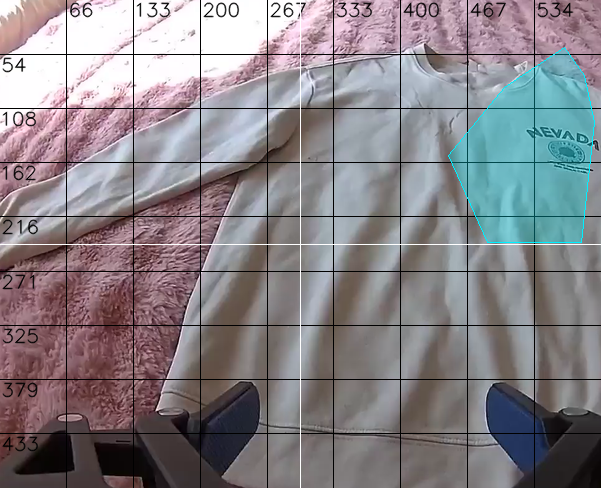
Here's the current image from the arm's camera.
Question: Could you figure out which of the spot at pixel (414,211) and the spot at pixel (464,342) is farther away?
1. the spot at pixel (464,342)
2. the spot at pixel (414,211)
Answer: 2

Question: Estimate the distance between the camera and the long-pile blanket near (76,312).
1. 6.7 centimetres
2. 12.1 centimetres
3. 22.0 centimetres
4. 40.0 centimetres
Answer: 4

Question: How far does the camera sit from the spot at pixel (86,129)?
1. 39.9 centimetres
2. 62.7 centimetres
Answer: 2

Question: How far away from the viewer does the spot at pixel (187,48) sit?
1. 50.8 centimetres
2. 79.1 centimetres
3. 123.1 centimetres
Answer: 2

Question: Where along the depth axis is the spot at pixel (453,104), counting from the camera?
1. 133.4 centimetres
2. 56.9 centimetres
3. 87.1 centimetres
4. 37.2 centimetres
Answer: 2

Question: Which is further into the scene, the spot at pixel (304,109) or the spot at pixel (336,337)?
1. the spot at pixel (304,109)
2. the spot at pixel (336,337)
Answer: 1

